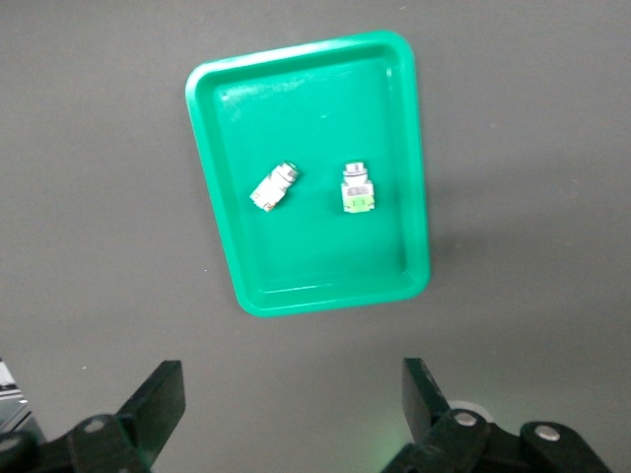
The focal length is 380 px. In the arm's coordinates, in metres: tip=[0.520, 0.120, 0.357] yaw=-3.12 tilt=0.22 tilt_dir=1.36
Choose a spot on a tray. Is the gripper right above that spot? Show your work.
Tray: pixel (296, 65)
Going straight down, the gripper lands at: (323, 206)
Gap right in the image: about -0.029 m
Gap up in the image: about 0.173 m
Image right, in the arm's axes = (cos(yaw), sin(yaw)) = (cos(-3.12), sin(-3.12)) = (-1.000, -0.022)
Image up, in the arm's axes = (-sin(yaw), cos(yaw)) = (0.022, -1.000)
Move = gap right * image right + gap up * image up = -0.029 * (-1.000, -0.022) + 0.173 * (0.022, -1.000) = (0.033, -0.172) m
Target = tip + move = (0.520, 0.120) + (0.033, -0.172) = (0.553, -0.052) m
Length of the move = sqrt(0.033^2 + (-0.172)^2) = 0.175 m
Lined up (within 0.02 m)? 0.175 >= 0.02, so no
